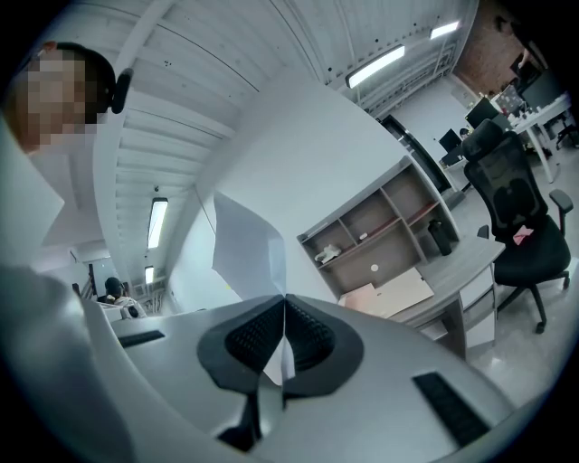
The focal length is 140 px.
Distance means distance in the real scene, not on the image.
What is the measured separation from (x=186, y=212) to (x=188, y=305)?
7.863ft

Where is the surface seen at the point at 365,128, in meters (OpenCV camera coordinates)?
(0.556, -0.722, 0.775)

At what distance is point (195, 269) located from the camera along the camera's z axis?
2127mm

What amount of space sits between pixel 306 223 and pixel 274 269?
0.96 m

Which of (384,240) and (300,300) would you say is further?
(384,240)

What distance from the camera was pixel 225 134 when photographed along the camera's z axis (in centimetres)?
129.3

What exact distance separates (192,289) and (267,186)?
2708 mm

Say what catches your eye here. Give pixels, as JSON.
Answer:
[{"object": "paper", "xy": [243, 245]}]

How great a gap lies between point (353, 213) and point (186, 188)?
234.0 centimetres

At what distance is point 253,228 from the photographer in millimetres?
130

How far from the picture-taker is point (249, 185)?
1319 mm

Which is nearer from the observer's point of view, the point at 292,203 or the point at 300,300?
the point at 300,300

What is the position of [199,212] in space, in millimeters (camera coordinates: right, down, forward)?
(-1328, -243, 1845)

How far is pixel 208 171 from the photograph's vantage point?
1.66m

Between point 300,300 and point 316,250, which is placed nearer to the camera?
point 300,300

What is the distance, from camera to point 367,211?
0.85 metres

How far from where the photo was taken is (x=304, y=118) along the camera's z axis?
3.193 ft

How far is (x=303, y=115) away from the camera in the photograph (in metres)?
0.97
